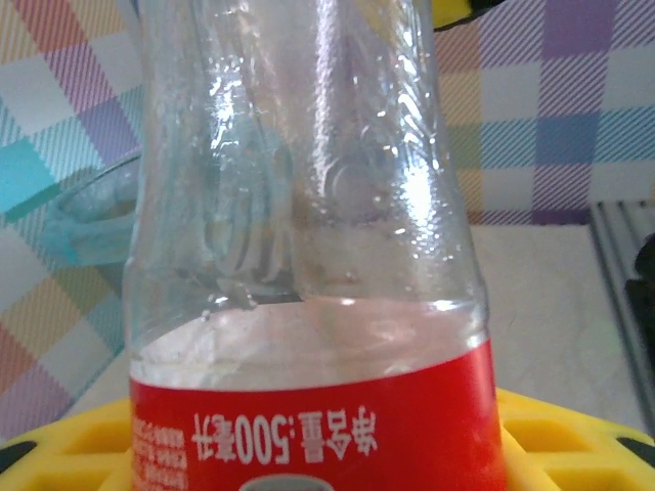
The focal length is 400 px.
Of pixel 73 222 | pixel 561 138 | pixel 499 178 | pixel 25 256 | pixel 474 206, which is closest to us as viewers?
pixel 73 222

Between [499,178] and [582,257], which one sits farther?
[499,178]

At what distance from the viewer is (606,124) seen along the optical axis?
62.5 cm

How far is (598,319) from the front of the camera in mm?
502

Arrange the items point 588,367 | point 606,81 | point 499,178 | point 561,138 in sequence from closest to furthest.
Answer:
point 588,367 → point 606,81 → point 561,138 → point 499,178

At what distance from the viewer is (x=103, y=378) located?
24.43 inches

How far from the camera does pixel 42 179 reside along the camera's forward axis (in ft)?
1.874

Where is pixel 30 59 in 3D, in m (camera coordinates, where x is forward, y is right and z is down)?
(0.554, -0.406, -0.261)

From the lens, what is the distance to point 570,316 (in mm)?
516

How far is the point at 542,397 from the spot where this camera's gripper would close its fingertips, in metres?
0.441

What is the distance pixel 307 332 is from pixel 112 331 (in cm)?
72.6

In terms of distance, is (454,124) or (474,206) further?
(474,206)

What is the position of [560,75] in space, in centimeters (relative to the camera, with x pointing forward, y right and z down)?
(60.8, 36.5, -26.3)

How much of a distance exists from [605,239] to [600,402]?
0.301 meters

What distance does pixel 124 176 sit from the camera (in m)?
0.551

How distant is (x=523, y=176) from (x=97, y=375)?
2.643ft

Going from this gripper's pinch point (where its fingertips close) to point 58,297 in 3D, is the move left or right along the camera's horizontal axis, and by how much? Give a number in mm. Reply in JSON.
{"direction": "left", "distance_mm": 393}

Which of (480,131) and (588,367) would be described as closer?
(588,367)

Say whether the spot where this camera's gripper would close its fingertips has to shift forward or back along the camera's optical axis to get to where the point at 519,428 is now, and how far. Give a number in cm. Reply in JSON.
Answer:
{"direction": "back", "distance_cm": 2.3}

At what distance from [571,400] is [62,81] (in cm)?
79.4

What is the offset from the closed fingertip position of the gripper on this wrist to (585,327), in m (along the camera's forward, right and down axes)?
(0.404, 0.329, 0.066)

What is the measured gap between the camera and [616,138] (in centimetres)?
63.2

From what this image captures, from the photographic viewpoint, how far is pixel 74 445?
6.3 cm

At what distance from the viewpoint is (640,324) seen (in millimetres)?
480

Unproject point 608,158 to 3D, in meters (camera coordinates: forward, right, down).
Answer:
(0.652, 0.470, -0.146)

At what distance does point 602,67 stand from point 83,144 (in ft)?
2.610

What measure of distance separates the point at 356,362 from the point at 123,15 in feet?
2.755
